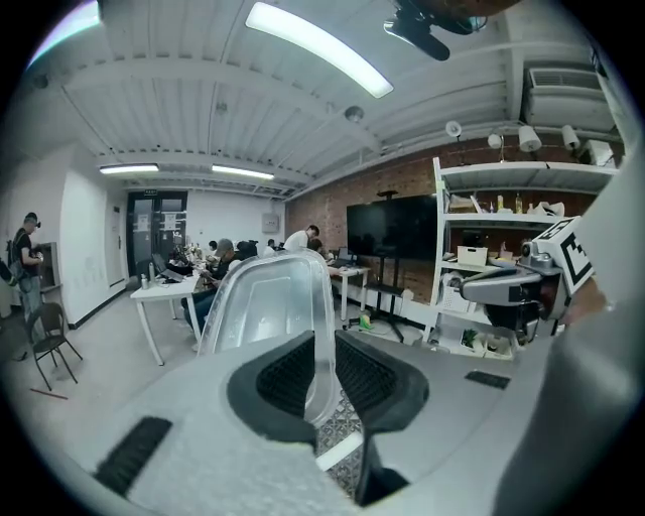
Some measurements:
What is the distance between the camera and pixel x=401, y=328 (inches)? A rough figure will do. Around 75in
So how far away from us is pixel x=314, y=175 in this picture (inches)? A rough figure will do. Around 147in
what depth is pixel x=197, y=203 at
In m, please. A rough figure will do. Around 3.44m
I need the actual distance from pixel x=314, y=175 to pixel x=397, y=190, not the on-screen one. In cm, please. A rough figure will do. Around 242cm
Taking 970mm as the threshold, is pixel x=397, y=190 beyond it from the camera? Yes
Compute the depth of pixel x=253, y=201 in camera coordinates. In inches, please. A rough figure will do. Around 177in
